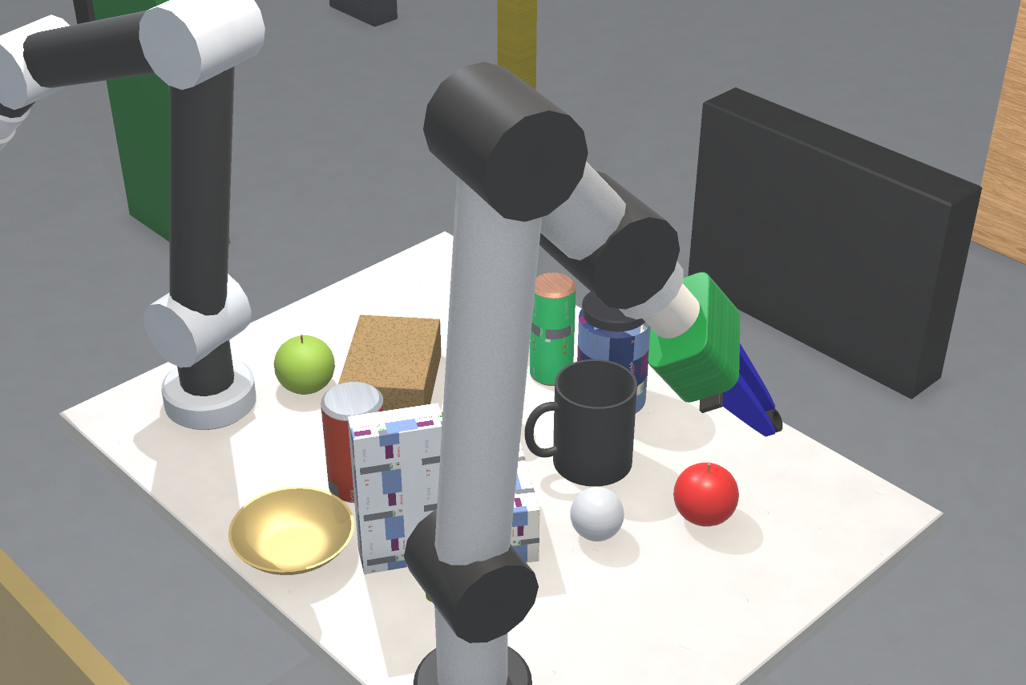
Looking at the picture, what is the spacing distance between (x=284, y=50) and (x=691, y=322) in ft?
9.910

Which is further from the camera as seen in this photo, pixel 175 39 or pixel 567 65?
pixel 567 65

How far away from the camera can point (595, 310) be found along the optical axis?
1622mm

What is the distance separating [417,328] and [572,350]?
0.190m

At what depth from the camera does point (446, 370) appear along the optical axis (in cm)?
111.7

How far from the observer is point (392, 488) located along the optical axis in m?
1.419

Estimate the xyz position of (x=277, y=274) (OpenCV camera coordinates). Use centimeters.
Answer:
(-50.4, -14.5, 307.7)

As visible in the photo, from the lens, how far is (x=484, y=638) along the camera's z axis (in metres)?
1.222

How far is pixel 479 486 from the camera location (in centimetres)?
114.8

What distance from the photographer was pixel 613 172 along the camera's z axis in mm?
3450

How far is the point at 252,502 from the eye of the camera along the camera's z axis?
1523 mm

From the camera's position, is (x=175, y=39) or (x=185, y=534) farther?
(x=185, y=534)

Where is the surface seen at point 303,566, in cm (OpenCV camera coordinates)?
(-21.6, 23.1, 148.0)

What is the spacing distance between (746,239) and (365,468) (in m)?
1.627

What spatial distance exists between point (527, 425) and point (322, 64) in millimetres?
2595

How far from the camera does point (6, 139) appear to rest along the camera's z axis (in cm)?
172.6
